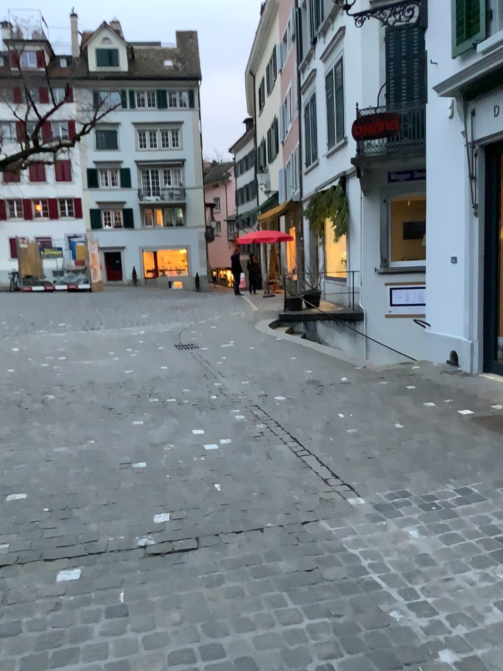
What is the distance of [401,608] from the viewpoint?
2123 millimetres

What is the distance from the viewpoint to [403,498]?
3.10 m

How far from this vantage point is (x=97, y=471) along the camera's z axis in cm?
359

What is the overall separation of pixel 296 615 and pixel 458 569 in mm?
772

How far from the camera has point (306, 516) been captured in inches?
115

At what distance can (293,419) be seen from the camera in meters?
4.68

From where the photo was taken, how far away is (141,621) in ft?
6.77

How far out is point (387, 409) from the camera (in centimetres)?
482

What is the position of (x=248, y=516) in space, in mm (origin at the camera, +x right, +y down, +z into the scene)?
(-8, 992, 2930)

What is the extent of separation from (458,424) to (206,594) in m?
2.72

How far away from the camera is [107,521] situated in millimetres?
2879

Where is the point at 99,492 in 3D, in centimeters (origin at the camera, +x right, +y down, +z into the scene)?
(-88, 96, 325)

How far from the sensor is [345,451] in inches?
154

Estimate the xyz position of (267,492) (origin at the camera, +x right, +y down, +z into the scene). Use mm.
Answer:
(98, 958, 3238)

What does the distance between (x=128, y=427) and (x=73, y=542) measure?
189 cm

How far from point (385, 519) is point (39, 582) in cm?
167

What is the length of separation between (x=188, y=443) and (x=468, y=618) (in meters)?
2.46
